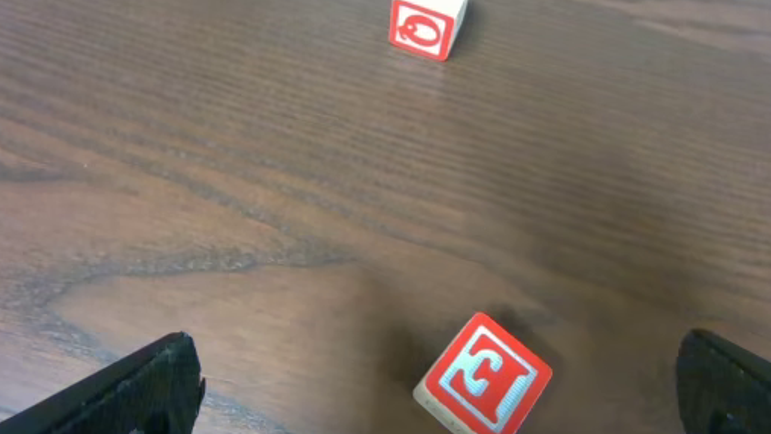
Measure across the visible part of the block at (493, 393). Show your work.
Real span ≈ 3.0 cm
Edges: (444, 353), (523, 418)
Apparent span = √((523 - 444)² + (418 - 353)²) = 102 px
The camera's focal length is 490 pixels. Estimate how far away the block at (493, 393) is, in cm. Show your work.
Depth = focal length · real span / apparent span = 490 · 3.0 / 102 = 14.4 cm
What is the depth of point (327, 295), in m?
0.182
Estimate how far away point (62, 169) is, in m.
0.190
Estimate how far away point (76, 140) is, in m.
0.196
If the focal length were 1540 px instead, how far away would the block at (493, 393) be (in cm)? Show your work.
Depth = focal length · real span / apparent span = 1540 · 3.0 / 102 = 45.3 cm
